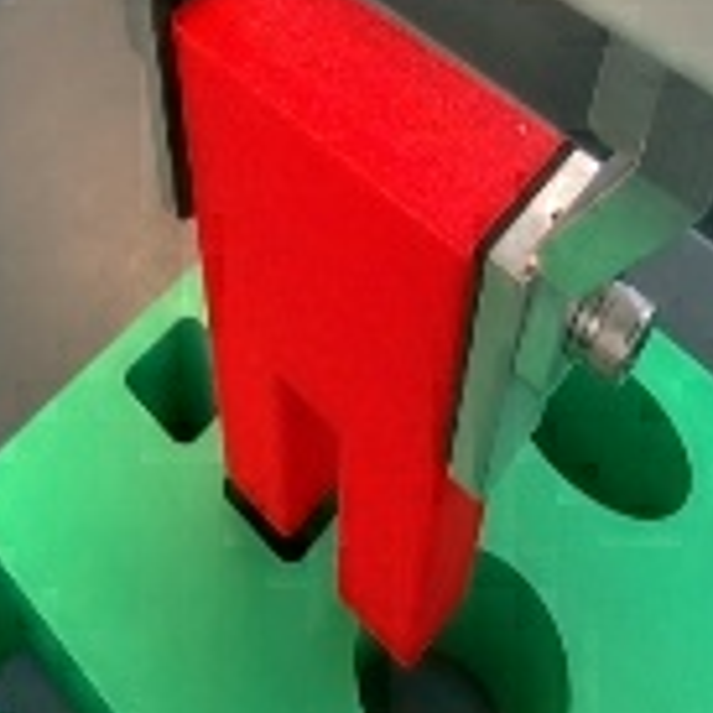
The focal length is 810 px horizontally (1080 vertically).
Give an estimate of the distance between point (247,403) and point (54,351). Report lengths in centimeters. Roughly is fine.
14 cm
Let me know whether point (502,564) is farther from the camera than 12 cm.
Yes
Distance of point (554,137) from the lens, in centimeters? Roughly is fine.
12 cm
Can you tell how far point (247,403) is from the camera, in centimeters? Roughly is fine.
18 cm
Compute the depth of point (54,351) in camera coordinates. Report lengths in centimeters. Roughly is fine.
29 cm
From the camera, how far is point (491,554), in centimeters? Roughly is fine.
21 cm
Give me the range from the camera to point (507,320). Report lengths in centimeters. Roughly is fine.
11 cm
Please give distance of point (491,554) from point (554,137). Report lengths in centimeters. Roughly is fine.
11 cm
